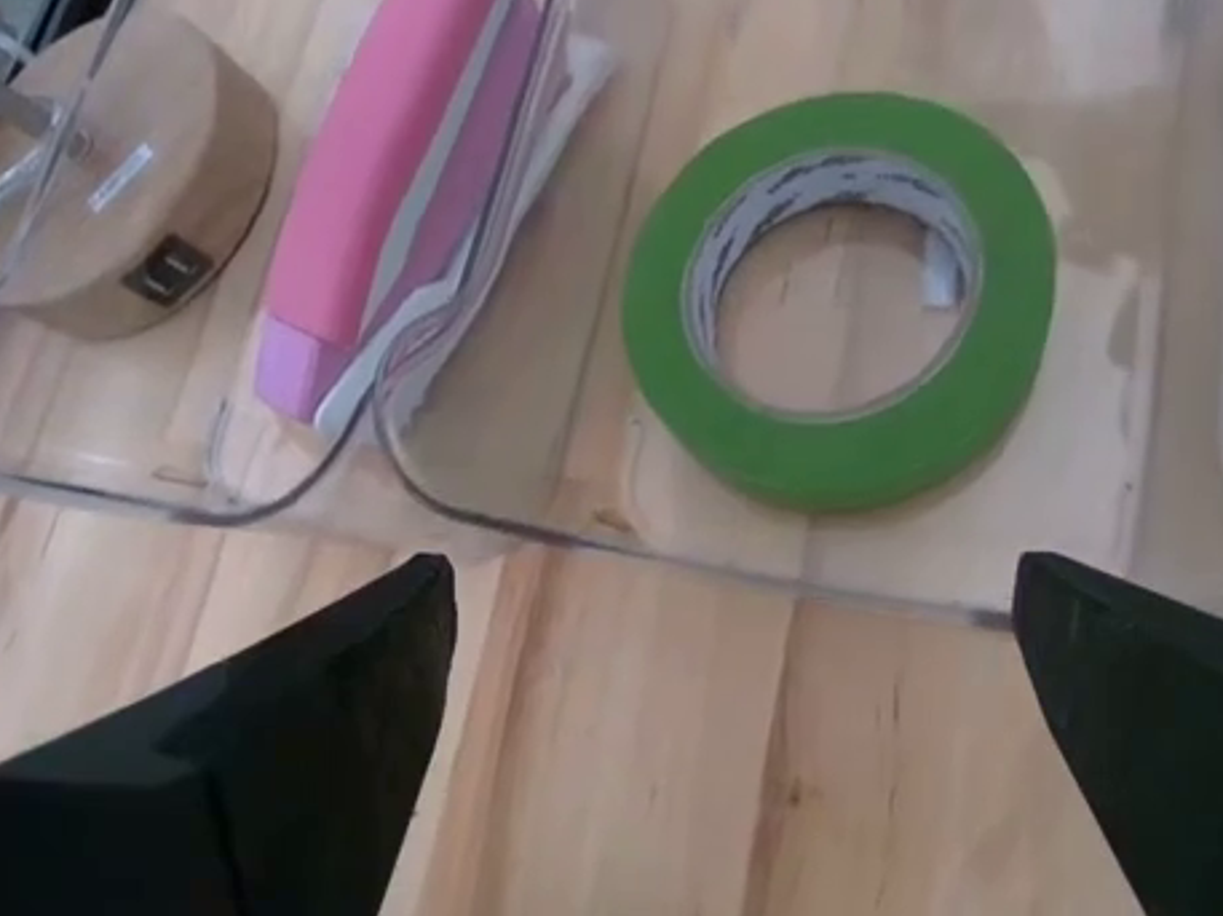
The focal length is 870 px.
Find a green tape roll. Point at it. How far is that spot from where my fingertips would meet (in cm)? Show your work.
Where the fingertips would meet: pixel (748, 600), depth ≈ 11.0 cm
Green tape roll: pixel (841, 148), depth ≈ 24.7 cm
Ahead = object depth − fingertip depth = 24.7 − 11.0 = 13.7 cm
Right of the fingertips ≈ 3.9 cm
Down from the fingertips ≈ -10.5 cm
Distance = √(ahead² + right² + down²) = √(13.7² + 3.9² + (-10.5)²) = 17.7 cm
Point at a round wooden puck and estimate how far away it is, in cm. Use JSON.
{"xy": [153, 202], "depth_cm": 33.4}
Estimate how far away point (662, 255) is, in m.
0.255
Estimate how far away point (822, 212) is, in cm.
26.9
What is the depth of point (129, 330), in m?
0.351
